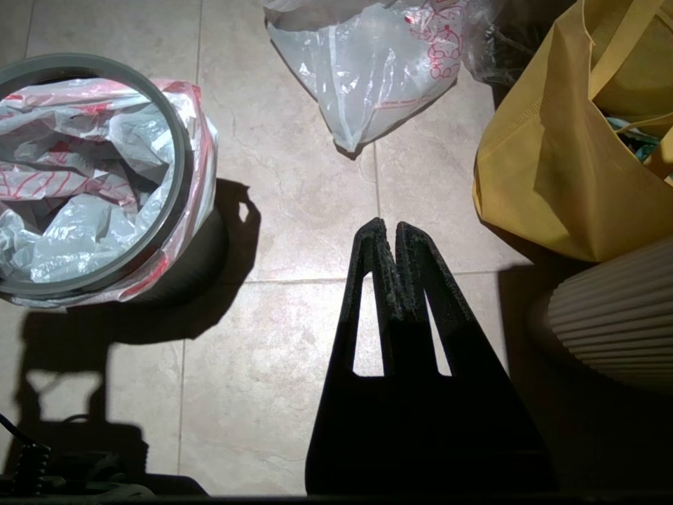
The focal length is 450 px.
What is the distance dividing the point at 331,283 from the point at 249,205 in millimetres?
179

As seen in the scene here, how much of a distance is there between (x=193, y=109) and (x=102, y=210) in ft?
0.443

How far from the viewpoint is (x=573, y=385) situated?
634 millimetres

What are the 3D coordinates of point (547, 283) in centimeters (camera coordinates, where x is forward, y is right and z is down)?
(67.5, 32.2, 4.6)

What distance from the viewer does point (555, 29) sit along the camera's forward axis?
0.473 meters

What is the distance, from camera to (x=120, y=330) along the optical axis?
67.6 cm

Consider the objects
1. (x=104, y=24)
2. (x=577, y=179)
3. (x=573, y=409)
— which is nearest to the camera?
(x=577, y=179)

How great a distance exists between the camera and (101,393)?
65.3 cm

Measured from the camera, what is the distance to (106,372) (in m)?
0.661

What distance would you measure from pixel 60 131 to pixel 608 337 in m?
0.615

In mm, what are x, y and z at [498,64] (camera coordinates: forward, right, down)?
(726, 264, -307)

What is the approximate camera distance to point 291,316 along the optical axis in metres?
0.674

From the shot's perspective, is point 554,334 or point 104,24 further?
point 104,24

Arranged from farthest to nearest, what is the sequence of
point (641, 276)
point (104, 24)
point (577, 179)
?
point (104, 24) > point (577, 179) > point (641, 276)

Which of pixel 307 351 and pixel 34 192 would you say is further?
pixel 307 351

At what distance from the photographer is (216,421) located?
2.094 ft

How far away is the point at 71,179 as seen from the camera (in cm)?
49.0

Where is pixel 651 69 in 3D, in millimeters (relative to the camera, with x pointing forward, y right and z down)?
(459, 332, -193)

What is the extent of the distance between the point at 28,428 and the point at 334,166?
57.7 cm

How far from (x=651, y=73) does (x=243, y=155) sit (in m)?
0.549

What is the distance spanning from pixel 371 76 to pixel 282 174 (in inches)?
7.90

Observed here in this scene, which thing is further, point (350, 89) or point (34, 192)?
point (350, 89)

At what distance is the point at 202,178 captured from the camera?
45.8 cm
